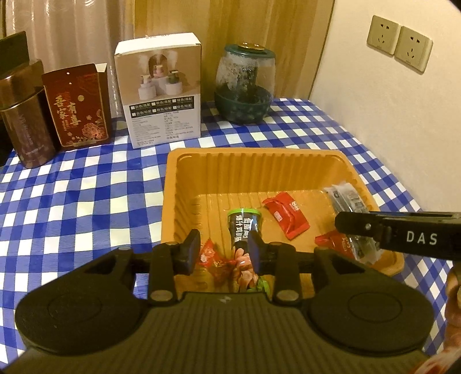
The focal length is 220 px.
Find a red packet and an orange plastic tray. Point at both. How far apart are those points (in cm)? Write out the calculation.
Red packet: at (286, 219), depth: about 27.3 cm
Orange plastic tray: at (259, 155), depth: about 29.1 cm
Difference across the image: about 9.2 cm
Depth difference = 29.1 - 27.3 = 1.8 cm
Straight-line distance = sqrt(difference across the image^2 + depth difference^2) = sqrt(9.2^2 + 1.8^2) = 9.4 cm
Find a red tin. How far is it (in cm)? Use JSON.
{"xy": [79, 106], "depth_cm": 29.4}
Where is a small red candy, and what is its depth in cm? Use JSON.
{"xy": [210, 254], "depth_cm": 22.3}
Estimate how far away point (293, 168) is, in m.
0.31
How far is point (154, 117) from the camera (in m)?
0.34
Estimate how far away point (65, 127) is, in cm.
30.8
